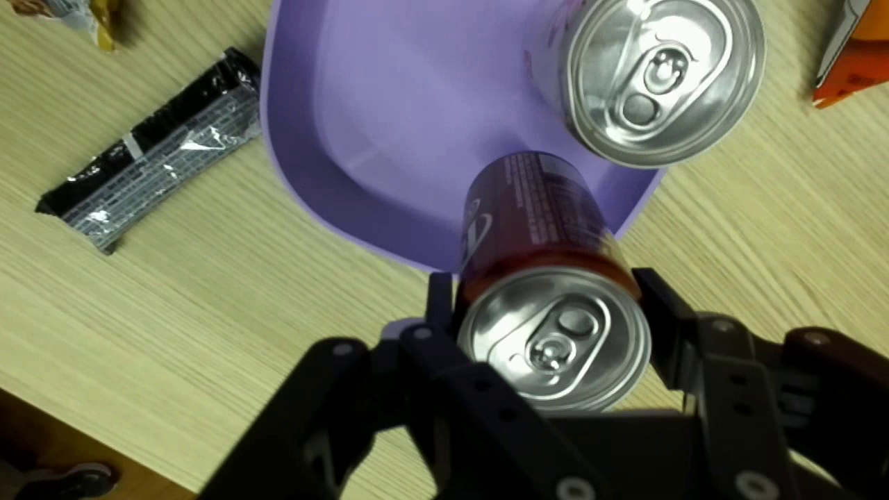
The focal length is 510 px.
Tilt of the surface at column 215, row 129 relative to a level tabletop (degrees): 7
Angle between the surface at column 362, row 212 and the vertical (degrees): 23
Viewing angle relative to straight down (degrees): 27
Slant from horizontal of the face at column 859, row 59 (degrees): 58
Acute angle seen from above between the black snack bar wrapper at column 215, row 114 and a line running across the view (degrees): 33
